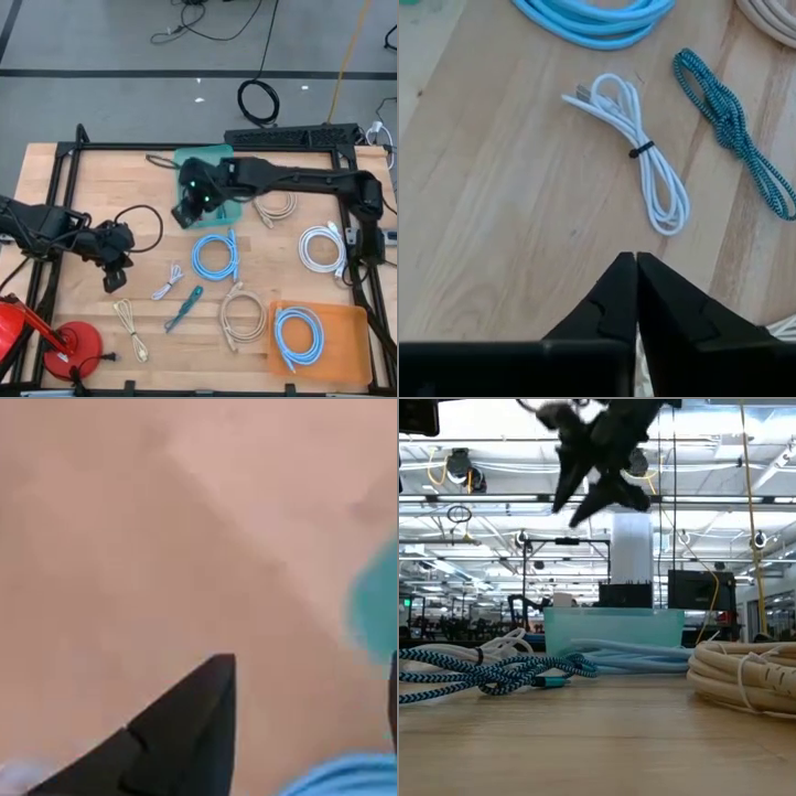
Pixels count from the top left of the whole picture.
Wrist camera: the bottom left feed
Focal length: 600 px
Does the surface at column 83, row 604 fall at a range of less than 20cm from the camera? no
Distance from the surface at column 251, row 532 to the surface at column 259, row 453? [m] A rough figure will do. ~0.04m
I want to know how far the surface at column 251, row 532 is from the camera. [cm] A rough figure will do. ~29cm
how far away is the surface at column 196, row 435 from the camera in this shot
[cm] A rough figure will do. ~30cm
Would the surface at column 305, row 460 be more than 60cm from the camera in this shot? no
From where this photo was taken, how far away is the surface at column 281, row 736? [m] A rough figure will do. ~0.28m
